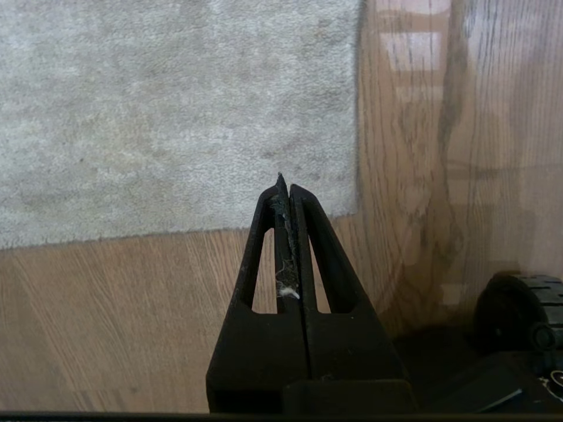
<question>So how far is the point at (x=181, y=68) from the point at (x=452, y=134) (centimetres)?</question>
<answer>32.7 centimetres</answer>
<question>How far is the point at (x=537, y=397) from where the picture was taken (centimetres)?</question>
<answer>33.8 centimetres</answer>
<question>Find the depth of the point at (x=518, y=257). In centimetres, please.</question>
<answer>54.4 centimetres</answer>
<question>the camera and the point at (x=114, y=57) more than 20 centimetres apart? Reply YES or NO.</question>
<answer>YES</answer>
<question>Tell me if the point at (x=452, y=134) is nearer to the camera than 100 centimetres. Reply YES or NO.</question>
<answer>YES</answer>
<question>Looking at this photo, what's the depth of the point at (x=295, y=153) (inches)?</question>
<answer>17.7 inches</answer>
